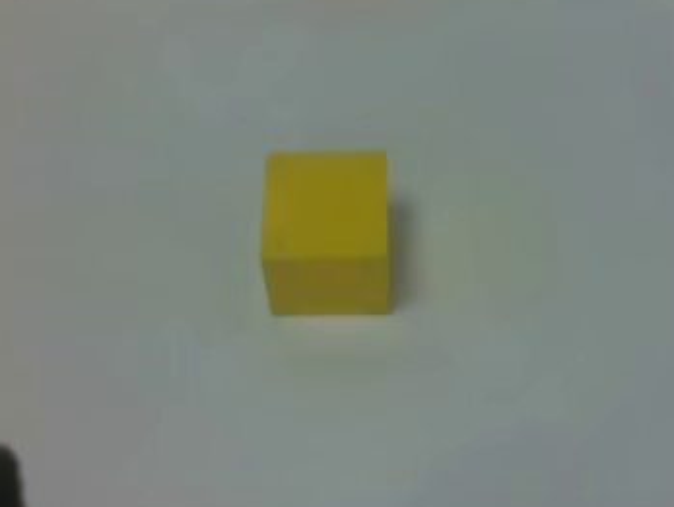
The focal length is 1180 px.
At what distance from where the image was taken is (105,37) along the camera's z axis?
456 mm

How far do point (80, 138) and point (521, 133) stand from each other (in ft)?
0.52

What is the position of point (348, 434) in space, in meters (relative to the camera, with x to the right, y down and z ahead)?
(0.004, 0.055, 0.364)

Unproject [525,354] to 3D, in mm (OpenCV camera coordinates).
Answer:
(60, 32, 376)

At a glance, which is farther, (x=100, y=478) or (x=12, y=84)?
(x=12, y=84)

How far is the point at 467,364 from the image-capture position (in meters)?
0.38

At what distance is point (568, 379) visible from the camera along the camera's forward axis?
37.1cm

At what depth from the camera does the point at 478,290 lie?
390mm

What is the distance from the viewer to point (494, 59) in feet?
1.46

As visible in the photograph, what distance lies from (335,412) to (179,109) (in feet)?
0.44

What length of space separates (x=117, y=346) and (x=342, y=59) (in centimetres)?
14.2

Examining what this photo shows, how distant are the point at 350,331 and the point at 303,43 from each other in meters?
0.13

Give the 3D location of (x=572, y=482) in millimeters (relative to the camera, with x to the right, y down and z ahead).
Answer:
(70, 68, 353)

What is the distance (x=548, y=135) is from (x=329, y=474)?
15.0 centimetres

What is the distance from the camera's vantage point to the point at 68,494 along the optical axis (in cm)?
35.6

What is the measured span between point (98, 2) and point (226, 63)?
0.06 meters

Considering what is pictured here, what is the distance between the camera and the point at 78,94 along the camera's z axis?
44.1 cm

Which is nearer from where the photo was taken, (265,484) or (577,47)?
(265,484)

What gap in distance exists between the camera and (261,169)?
42.0 cm

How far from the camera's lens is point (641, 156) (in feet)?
1.37
